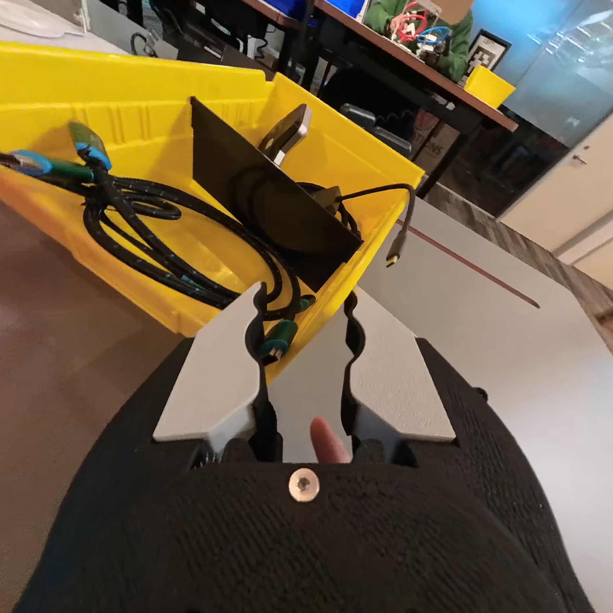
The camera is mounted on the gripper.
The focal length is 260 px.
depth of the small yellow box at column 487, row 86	136 centimetres
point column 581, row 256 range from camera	341 centimetres
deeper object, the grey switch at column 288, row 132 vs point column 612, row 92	point column 612, row 92
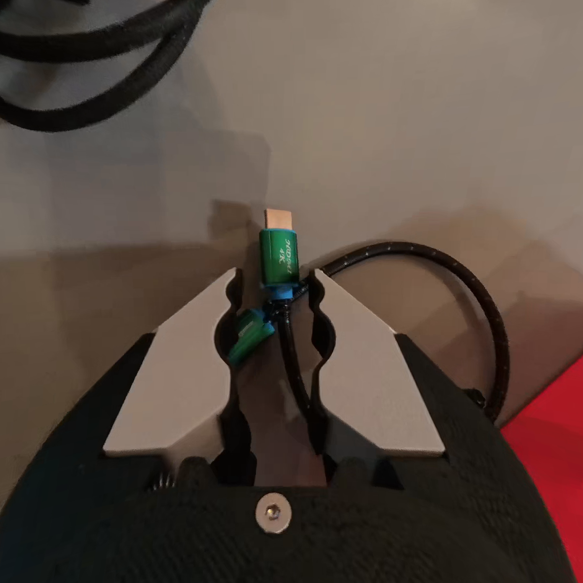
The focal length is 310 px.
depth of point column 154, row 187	15 centimetres
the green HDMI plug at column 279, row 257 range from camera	14 centimetres
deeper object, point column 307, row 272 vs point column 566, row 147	point column 566, row 147
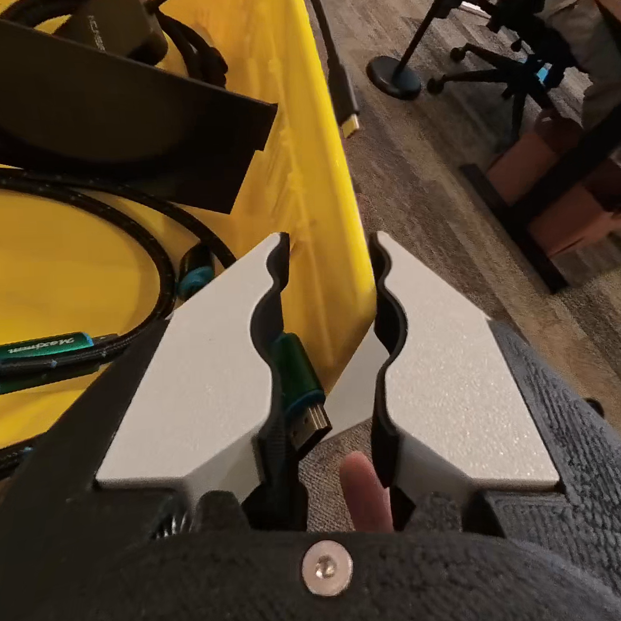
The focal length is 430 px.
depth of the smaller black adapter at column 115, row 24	20 centimetres
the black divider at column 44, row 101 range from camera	16 centimetres
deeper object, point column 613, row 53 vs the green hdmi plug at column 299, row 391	point column 613, row 53
